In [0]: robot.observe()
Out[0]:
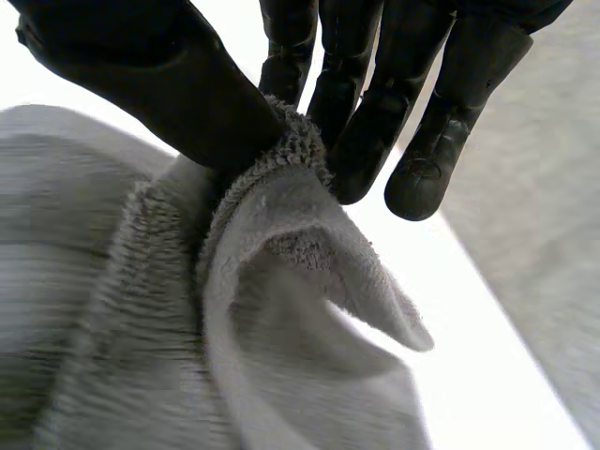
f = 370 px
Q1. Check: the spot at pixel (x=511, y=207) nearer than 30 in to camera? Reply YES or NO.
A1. YES.

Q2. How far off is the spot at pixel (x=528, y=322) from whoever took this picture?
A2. 22.4 in or so.

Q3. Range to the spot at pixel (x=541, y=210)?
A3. Maybe 22.6 in.

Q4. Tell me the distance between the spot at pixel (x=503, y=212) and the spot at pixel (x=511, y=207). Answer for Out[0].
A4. Estimated: 0.5 in.

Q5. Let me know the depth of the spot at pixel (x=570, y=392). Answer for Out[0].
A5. 20.6 in.

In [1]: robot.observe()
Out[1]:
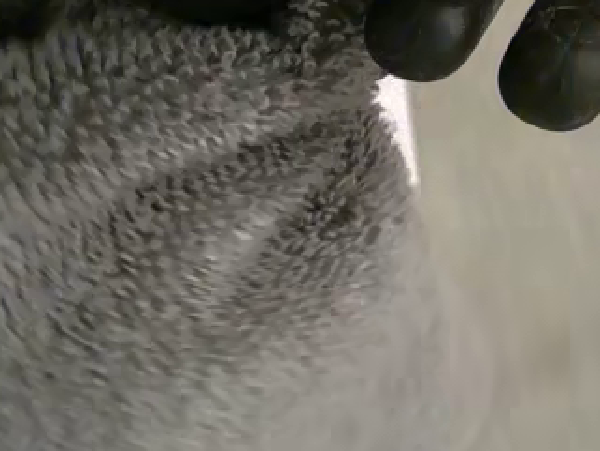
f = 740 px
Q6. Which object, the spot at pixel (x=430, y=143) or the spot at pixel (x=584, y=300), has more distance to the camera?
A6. The farther one is the spot at pixel (x=430, y=143).

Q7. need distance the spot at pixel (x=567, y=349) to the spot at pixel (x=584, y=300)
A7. The distance is about 1.8 in.

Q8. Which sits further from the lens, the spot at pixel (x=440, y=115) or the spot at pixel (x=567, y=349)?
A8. The spot at pixel (x=440, y=115) is the farther one.

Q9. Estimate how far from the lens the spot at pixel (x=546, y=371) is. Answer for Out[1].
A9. That's 26.5 in.

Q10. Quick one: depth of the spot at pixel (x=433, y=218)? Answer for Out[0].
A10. About 24.8 in.

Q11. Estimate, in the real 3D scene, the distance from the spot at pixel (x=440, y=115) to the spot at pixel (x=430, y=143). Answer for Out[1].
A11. Close to 1.3 in.

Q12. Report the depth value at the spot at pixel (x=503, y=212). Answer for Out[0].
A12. The spot at pixel (x=503, y=212) sits about 24.1 in away.

